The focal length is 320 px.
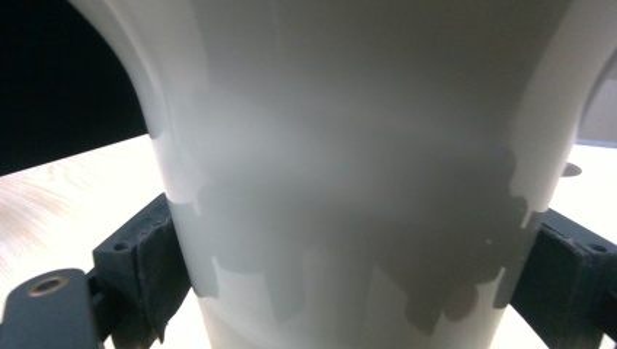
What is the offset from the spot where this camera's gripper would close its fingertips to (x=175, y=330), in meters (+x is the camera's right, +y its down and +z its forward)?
(-0.080, 0.078, 0.057)

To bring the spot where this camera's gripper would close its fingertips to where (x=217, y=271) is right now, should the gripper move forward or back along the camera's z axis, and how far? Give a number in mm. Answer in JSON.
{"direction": "back", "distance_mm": 49}

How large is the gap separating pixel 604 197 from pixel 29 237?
482 millimetres

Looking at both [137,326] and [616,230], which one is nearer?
[137,326]

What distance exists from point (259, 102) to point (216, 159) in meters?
0.013

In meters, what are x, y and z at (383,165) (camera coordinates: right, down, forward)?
(0.011, -0.001, 0.045)

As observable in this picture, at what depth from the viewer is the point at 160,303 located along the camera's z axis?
0.071 meters

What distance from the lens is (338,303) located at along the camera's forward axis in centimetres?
5.7

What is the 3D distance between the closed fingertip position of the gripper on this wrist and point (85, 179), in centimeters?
37.2

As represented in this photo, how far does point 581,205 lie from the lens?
0.253 m

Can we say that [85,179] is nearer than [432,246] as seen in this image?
No

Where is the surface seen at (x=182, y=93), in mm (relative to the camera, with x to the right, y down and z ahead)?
(-19, -12, 47)

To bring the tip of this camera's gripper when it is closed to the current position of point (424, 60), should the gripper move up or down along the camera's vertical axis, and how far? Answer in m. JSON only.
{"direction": "up", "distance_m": 0.021}

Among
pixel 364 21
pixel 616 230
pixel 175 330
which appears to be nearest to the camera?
pixel 364 21

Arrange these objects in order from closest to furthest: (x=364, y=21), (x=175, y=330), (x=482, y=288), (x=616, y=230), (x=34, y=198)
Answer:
(x=364, y=21) < (x=482, y=288) < (x=175, y=330) < (x=616, y=230) < (x=34, y=198)

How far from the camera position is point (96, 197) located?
1.064 ft

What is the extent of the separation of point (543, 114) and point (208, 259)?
2.45 inches

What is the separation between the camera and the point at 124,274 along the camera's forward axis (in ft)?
0.208

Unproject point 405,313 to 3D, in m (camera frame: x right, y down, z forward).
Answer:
(0.018, 0.026, 0.058)

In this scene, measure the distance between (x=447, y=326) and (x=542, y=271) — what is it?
28 millimetres

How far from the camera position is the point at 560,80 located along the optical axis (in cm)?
4.3

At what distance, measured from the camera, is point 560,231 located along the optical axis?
0.069m

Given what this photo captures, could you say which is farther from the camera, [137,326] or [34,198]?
[34,198]

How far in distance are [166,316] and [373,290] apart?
0.050 meters

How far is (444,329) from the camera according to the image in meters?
0.063

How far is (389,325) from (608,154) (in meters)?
0.422

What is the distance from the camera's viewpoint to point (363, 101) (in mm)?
41
